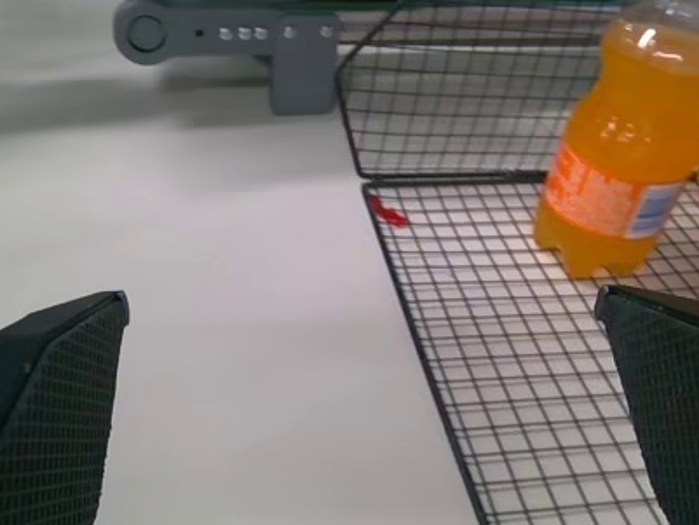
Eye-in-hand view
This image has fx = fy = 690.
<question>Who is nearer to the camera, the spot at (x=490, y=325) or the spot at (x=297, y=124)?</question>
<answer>Going with the spot at (x=490, y=325).</answer>
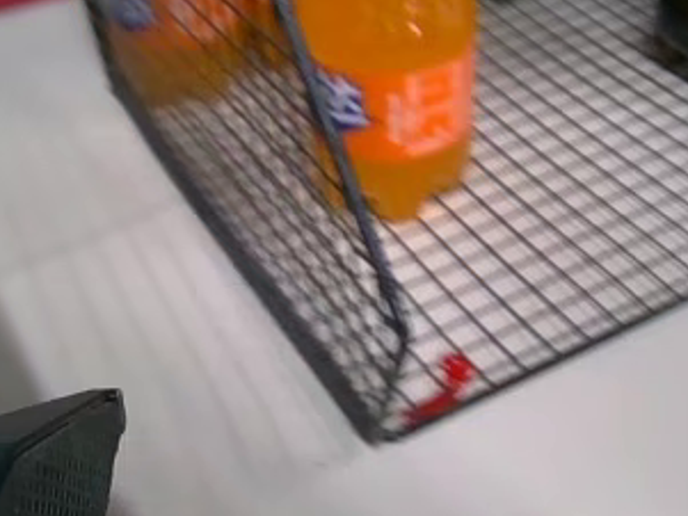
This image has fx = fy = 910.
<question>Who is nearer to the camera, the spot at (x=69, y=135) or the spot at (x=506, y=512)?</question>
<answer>Going with the spot at (x=506, y=512).</answer>
